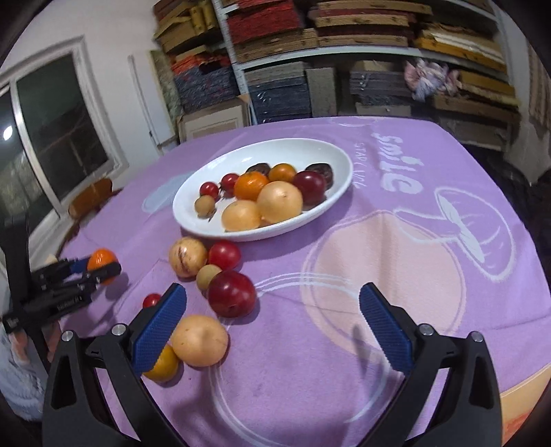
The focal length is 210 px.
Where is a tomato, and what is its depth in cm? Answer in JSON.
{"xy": [224, 253], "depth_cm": 19.7}
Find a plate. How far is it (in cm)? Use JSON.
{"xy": [299, 152], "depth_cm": 34.8}
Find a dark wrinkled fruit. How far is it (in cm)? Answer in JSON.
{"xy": [326, 166], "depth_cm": 26.0}
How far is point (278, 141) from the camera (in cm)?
36.9
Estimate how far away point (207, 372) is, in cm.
13.2
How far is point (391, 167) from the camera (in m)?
0.29
